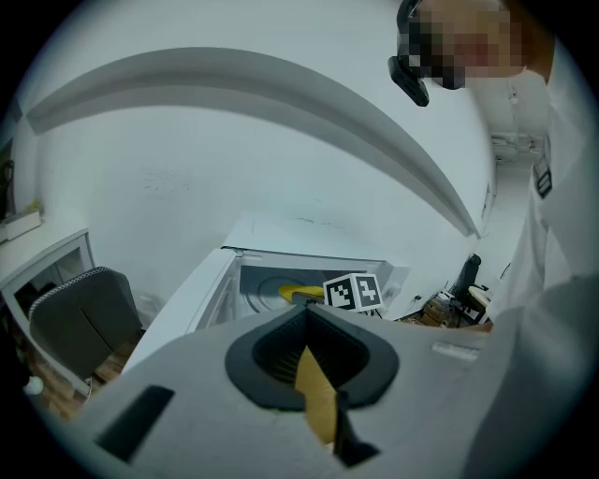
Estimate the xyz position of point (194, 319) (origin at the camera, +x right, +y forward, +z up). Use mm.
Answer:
(-83, 85, -63)

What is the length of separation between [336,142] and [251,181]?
1.320ft

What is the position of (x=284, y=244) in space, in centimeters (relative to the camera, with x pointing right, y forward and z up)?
(-3.1, 26.7, -1.3)

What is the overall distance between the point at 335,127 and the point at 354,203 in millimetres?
363

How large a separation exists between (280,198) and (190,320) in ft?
1.73

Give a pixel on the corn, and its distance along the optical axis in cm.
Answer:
[288, 292], 38.8 cm

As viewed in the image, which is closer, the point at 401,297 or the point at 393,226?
the point at 393,226

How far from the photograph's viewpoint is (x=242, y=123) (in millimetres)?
427

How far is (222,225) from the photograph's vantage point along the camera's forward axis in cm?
52.9

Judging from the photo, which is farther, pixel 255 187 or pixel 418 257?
pixel 418 257

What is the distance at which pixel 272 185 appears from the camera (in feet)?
1.76

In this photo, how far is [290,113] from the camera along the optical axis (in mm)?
457

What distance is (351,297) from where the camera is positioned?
0.690 ft

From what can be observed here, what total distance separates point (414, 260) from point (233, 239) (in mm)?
1322

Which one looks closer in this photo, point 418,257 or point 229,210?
point 229,210

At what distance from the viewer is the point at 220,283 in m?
0.14

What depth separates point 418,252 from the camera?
3.222 feet

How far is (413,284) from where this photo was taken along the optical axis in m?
1.14
